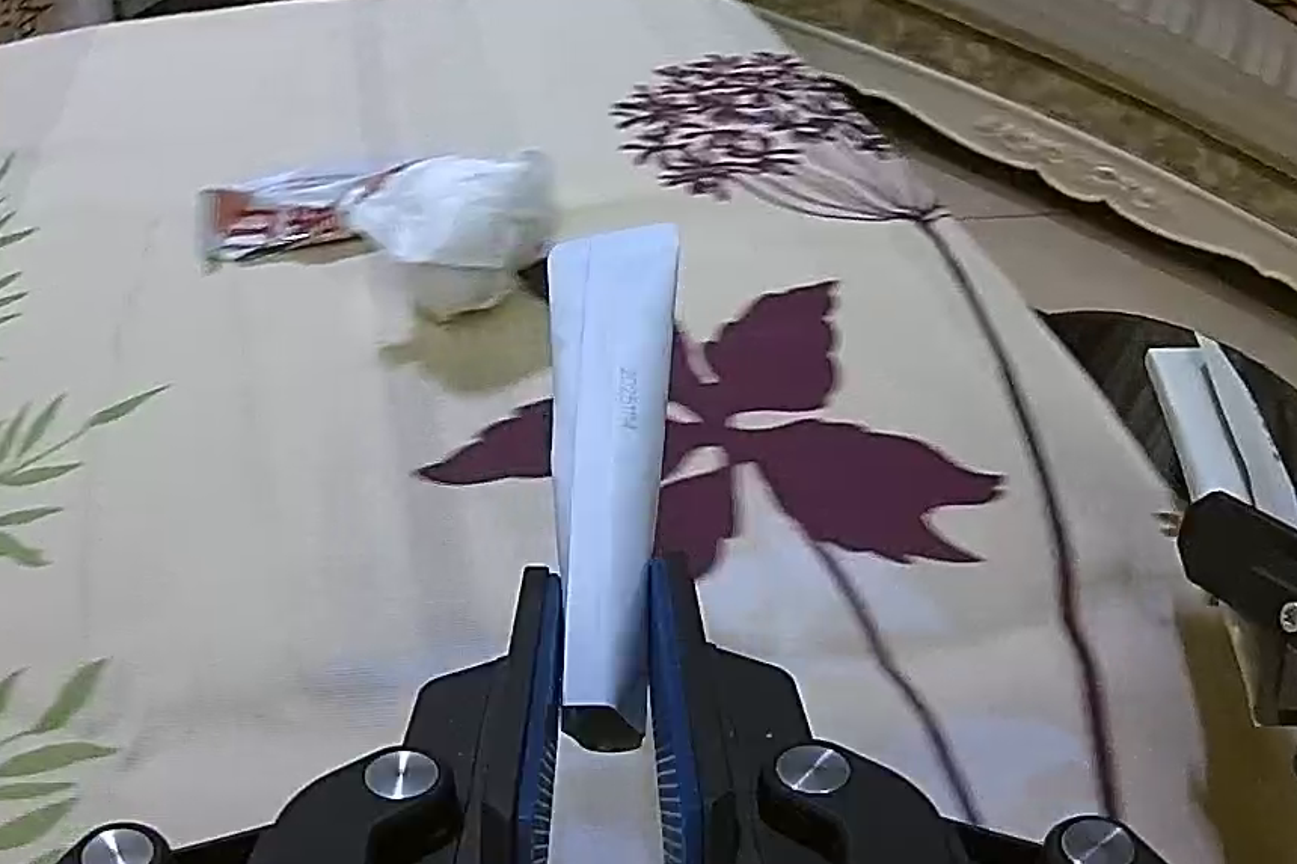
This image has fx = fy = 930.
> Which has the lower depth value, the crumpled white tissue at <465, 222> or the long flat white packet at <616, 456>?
The long flat white packet is closer.
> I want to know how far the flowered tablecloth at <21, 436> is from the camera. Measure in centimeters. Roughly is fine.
Roughly 20 centimeters from the viewpoint.
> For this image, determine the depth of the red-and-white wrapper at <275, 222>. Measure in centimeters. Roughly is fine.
Maybe 25 centimeters.
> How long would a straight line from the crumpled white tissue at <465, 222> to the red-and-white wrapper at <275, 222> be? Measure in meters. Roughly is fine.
I'd say 0.07 meters.
